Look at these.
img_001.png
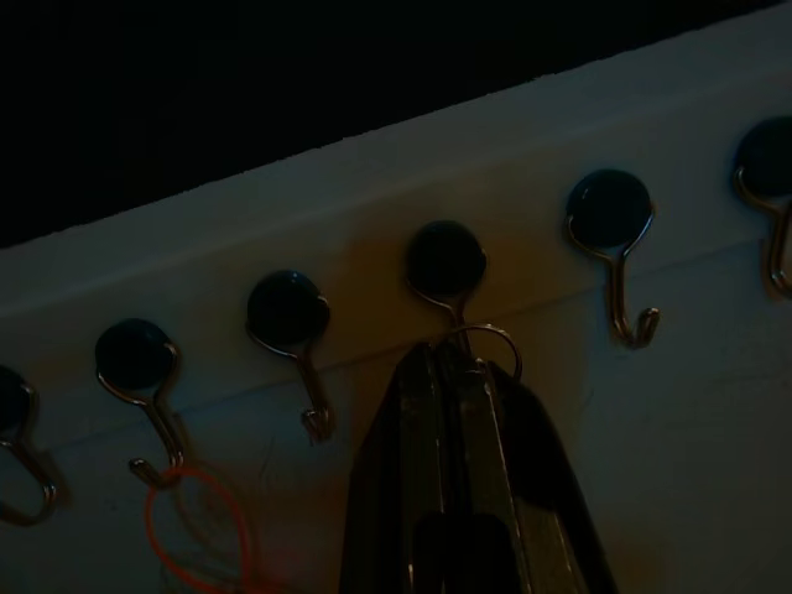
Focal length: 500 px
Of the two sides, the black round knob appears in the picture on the left.
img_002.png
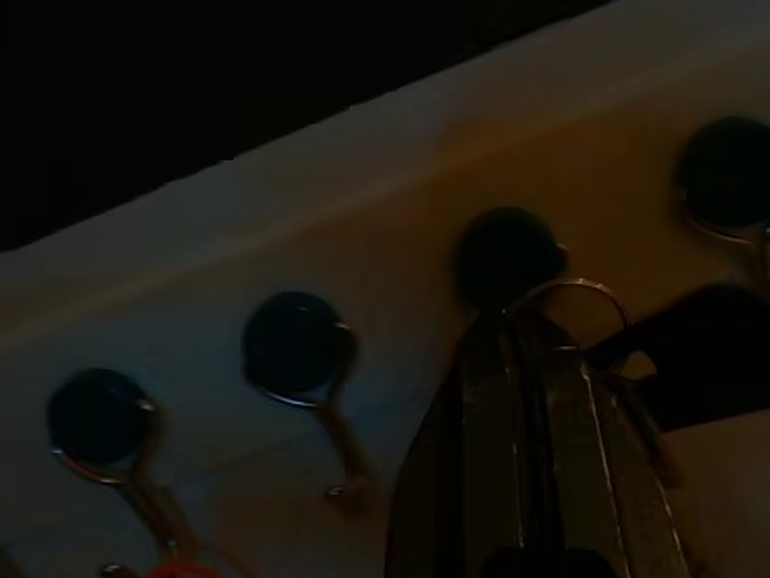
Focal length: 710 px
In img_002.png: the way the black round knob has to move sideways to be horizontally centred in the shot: right.
